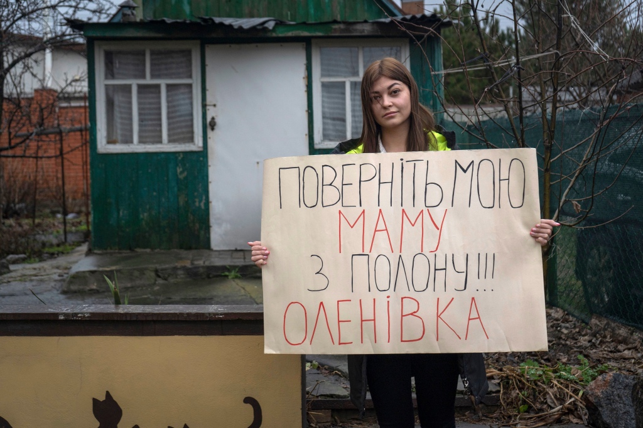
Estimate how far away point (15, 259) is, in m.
8.773
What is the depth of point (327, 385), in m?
3.857
